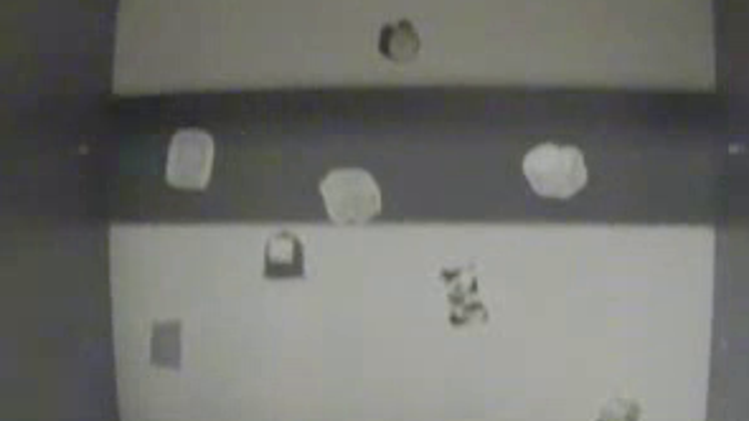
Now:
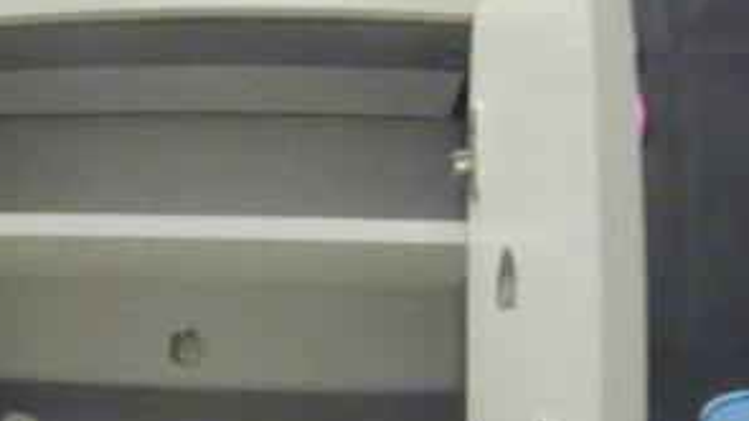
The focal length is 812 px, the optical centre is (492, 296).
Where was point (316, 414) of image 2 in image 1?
[555, 113]
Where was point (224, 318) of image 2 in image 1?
[445, 7]
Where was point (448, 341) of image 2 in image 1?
[708, 47]
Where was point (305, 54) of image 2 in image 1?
out of view
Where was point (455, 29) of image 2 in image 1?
out of view
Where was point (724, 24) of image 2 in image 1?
out of view
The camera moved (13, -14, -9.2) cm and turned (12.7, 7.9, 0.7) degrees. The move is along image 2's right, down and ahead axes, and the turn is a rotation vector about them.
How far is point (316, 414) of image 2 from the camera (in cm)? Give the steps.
In image 1: (555, 113)
Lens distortion: too large to triangulate
Depth by eye ≈ 75.7 cm
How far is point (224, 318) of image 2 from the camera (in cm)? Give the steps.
In image 1: (445, 7)
Lens distortion: too large to triangulate
Depth by eye ≈ 76.1 cm
